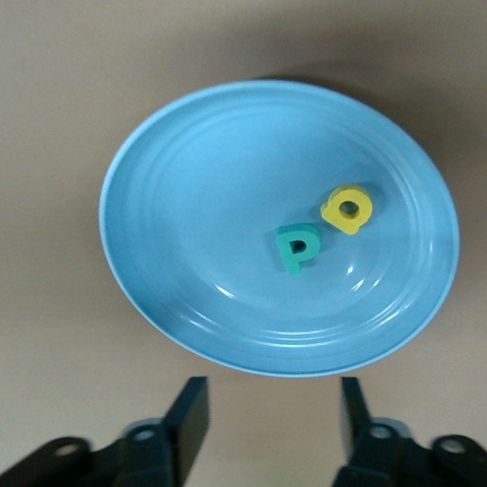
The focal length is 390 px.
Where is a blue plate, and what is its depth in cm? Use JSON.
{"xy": [237, 161], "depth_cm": 20.6}
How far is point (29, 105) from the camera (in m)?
0.204
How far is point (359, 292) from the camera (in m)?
0.247
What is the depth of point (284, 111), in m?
0.185
